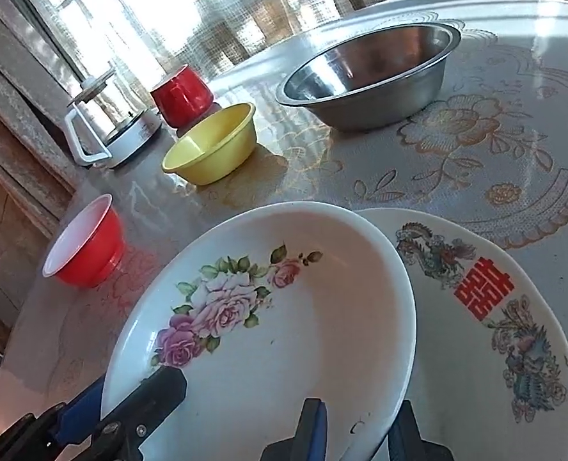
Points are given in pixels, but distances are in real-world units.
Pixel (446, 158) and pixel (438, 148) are 1.6 cm apart.
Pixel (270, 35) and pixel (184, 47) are 24.4 cm apart.
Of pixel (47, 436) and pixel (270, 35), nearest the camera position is pixel (47, 436).
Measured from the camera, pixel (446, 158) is 25.6 cm away.
